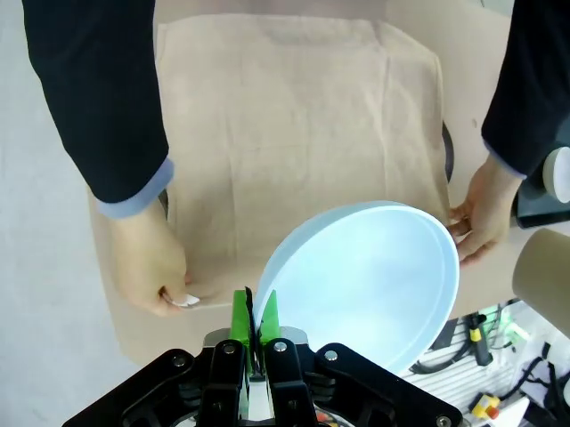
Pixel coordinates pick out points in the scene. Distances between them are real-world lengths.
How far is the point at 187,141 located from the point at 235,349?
0.34 m

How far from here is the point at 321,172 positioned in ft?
1.42

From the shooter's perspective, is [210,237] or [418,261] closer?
[418,261]

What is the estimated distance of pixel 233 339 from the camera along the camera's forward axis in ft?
0.36

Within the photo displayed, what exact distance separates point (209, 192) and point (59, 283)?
126.7 cm

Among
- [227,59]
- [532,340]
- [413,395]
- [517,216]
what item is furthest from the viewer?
[532,340]

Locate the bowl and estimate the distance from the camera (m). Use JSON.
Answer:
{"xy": [365, 286], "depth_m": 0.166}

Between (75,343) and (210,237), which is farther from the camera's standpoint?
(75,343)

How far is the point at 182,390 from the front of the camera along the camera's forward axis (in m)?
0.09

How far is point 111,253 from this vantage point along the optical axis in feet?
1.35

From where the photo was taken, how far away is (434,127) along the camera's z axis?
43.1 centimetres

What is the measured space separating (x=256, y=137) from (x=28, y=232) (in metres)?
1.34

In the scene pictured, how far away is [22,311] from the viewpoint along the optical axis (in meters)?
1.21

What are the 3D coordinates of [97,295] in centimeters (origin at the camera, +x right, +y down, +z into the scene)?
(-81.2, 34.0, 127.3)

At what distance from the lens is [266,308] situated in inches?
5.06

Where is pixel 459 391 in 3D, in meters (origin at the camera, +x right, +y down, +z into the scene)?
(0.548, 0.521, 0.776)

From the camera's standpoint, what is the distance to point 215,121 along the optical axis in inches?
15.49

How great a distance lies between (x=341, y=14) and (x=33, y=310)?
1.70 metres

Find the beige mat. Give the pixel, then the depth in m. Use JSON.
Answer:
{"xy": [303, 133], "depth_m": 0.418}
